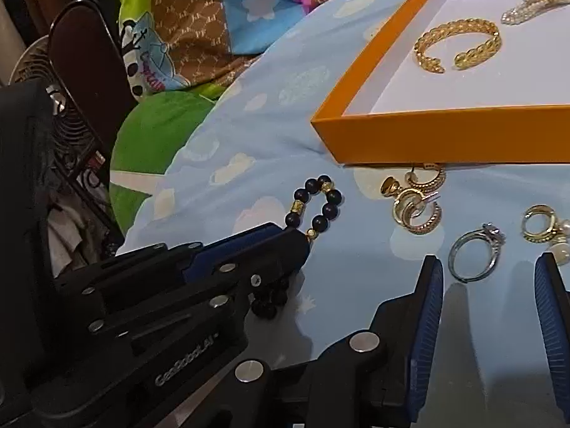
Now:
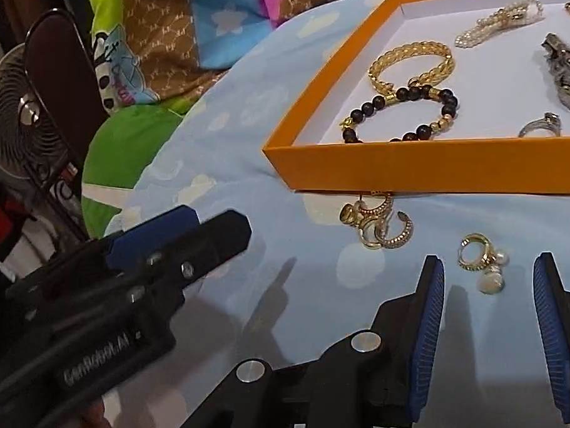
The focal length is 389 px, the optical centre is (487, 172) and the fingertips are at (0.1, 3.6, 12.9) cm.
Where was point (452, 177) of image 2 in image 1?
[513, 146]
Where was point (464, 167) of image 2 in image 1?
[526, 135]
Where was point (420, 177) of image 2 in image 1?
[478, 147]
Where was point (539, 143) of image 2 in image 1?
out of view
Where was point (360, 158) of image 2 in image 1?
[415, 127]
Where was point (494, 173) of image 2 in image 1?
[557, 143]
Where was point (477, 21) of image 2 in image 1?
out of view
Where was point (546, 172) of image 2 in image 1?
out of view
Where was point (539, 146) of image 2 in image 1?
out of view
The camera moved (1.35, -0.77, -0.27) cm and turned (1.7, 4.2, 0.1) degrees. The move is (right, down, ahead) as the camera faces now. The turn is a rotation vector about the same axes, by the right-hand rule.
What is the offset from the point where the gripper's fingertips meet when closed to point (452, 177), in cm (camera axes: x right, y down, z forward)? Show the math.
Match in image 1: (513, 146)
Lens distortion: small
With the camera's turn undone = (513, 146) rotated by (-1.7, -4.2, -0.1) degrees = (484, 158)
Disparity in x = 484 - 452 = 32 px
Pixels from centre = 484 - 487 = -3 px
Depth = (focal length * move right - pixels from centre * move ahead) / disparity = (389 * 1.35 - (-3) * (-0.27)) / 32 = (525.15 - 0.81) / 32 = 524.34 / 32 = 16.4 cm
Right of the camera = (x - centre x) * depth / focal length = (452 - 487) * 16.4 / 389 = -1.5 cm
Down from the camera = (y - centre y) * depth / focal length = (177 - 172) * 16.4 / 389 = 0.2 cm
Offset = (right, down, depth) - fingertips = (-1.5, 0.2, 16.4) - (0.1, 3.6, 12.9) = (-1.6, -3.4, 3.5) cm
Between the fingers? no
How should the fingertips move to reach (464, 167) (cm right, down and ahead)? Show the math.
Match in image 1: (526, 135)
Lens distortion: small
With the camera's turn undone = (526, 135) rotated by (-1.7, -4.2, -0.1) degrees = (497, 147)
Disparity in x = 497 - 464 = 33 px
Pixels from centre = 497 - 487 = 10 px
Depth = (focal length * move right - pixels from centre * move ahead) / disparity = (389 * 1.35 - 10 * (-0.27)) / 33 = (525.15 - (-2.7)) / 33 = 527.85 / 33 = 16.0 cm
Right of the camera = (x - centre x) * depth / focal length = (464 - 487) * 16.0 / 389 = -0.9 cm
Down from the camera = (y - centre y) * depth / focal length = (167 - 172) * 16.0 / 389 = -0.2 cm
Offset = (right, down, depth) - fingertips = (-0.9, -0.2, 16.0) - (0.1, 3.6, 12.9) = (-1.0, -3.8, 3.1) cm
Between the fingers? no
